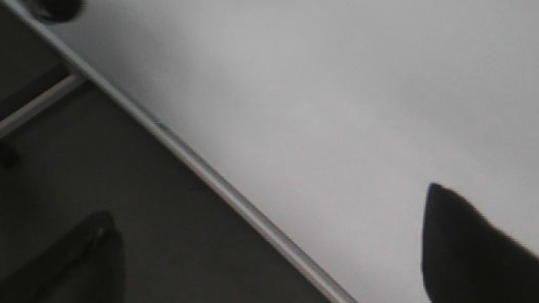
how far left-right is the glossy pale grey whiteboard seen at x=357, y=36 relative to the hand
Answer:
right: 0.06 m
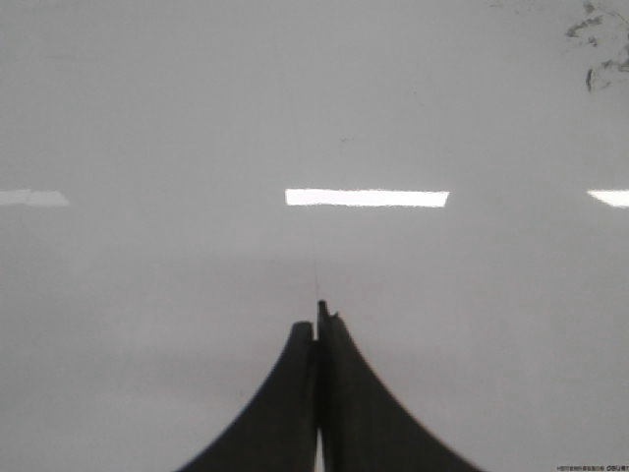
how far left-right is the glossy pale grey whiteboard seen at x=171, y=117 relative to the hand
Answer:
left: 0.10 m
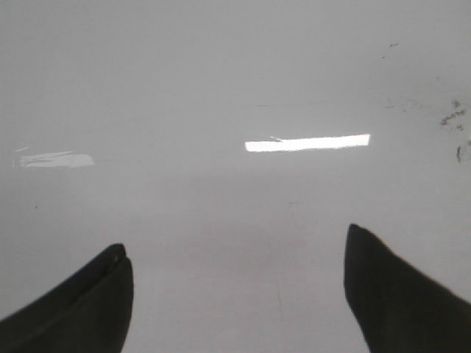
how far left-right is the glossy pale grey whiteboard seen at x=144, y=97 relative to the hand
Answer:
left: 0.10 m
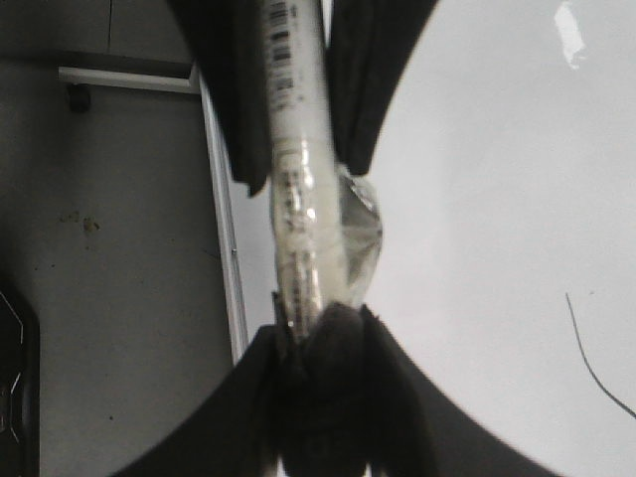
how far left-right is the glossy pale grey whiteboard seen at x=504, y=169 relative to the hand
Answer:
right: 0.11 m
